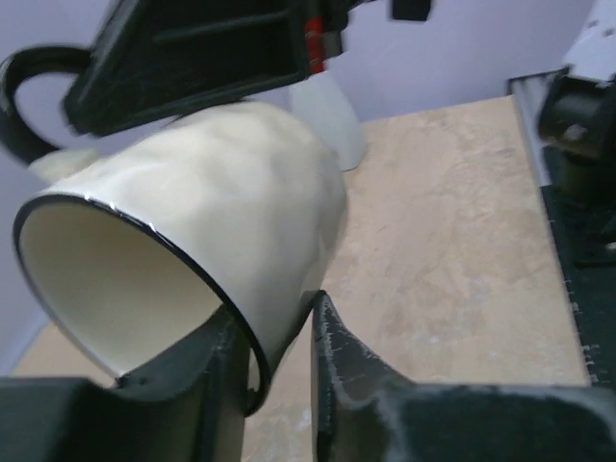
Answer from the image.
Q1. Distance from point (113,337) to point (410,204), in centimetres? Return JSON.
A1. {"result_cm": 47}

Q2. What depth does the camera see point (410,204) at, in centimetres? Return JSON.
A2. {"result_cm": 56}

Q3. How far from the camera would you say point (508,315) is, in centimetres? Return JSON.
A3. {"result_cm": 40}

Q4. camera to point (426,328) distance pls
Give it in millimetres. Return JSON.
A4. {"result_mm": 421}

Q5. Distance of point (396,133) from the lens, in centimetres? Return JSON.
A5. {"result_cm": 69}

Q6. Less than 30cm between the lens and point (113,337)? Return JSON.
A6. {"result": true}

